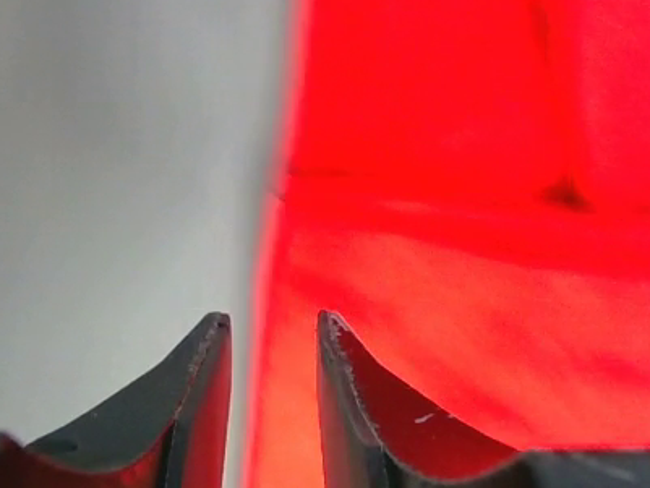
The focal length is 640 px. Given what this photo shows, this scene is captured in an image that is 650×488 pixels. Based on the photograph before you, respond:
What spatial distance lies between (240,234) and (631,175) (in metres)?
0.13

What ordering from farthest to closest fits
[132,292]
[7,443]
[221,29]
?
[132,292] → [221,29] → [7,443]

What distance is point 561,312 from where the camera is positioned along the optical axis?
22.7cm

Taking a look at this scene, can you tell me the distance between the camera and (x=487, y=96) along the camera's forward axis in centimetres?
19.8

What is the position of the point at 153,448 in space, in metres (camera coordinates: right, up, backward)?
(-0.020, -0.024, -0.071)

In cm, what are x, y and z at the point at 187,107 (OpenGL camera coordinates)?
(-4.1, 4.0, -18.5)

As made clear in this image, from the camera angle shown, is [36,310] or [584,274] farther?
[584,274]

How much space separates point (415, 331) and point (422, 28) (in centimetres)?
10.0

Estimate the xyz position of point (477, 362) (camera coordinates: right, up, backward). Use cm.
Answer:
(5.4, -4.2, -23.2)

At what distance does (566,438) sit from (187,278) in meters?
0.15

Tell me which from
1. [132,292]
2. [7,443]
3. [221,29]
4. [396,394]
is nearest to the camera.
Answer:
[7,443]

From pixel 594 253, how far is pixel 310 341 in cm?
9.9

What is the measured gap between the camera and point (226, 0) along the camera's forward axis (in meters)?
0.18

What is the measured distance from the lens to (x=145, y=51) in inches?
6.97

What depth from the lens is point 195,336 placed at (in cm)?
12.5

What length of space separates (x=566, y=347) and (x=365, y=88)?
4.66 inches

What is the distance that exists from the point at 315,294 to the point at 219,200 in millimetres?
45

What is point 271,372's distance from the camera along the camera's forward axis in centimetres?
22.1

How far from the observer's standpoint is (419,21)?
0.19 m

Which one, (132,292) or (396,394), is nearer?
(396,394)

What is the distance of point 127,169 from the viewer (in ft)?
0.61

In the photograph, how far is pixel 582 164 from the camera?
0.21 meters

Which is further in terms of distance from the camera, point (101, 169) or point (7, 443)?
point (101, 169)
